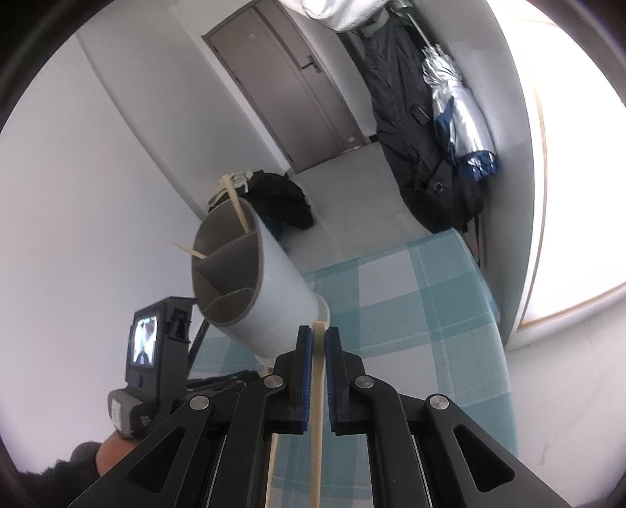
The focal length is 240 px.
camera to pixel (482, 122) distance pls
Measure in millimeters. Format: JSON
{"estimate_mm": 240}
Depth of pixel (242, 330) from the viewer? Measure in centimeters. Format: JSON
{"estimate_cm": 21.8}
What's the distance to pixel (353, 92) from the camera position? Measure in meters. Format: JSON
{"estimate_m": 1.781}
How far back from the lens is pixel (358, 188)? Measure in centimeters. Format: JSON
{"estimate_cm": 151.8}
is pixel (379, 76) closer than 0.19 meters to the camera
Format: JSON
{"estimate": false}
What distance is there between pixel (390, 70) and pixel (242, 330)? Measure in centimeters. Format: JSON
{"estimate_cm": 41.8}
